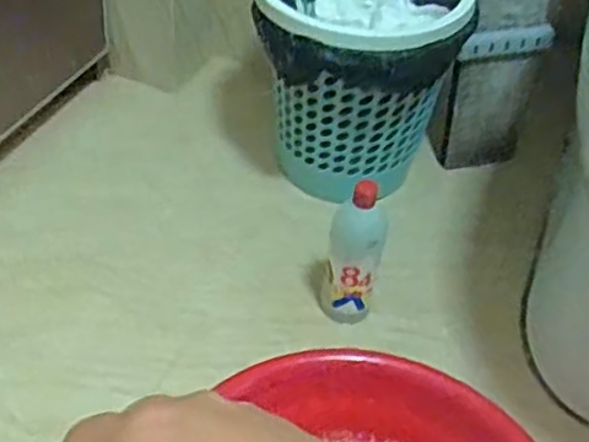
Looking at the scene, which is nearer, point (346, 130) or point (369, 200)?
point (369, 200)

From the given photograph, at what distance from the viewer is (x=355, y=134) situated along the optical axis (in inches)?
38.07

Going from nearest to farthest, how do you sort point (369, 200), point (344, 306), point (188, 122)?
point (369, 200) < point (344, 306) < point (188, 122)

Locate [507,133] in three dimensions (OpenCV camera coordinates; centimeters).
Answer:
(28.8, -11.9, 107.5)

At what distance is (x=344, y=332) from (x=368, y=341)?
30 millimetres

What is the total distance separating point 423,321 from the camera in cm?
94.8

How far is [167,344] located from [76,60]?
0.48 meters

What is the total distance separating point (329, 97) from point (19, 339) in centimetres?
45.4

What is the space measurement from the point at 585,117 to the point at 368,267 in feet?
0.95

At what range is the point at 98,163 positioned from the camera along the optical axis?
3.552 ft

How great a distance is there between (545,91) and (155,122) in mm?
546

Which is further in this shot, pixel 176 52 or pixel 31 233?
pixel 176 52

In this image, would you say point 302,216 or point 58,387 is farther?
point 302,216

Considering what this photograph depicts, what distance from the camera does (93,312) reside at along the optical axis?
91.8 cm

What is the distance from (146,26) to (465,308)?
0.60 metres

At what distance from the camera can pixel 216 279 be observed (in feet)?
3.13

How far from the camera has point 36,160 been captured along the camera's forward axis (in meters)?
1.08

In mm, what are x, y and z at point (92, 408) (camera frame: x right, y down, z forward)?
(-218, 202, 845)

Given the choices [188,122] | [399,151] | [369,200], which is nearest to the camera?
[369,200]

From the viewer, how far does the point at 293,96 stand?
0.96 metres

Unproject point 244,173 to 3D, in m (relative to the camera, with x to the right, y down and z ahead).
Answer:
(-0.068, -0.065, 1.070)

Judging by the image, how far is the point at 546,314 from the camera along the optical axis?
2.900ft

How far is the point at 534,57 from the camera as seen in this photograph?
104.3 centimetres
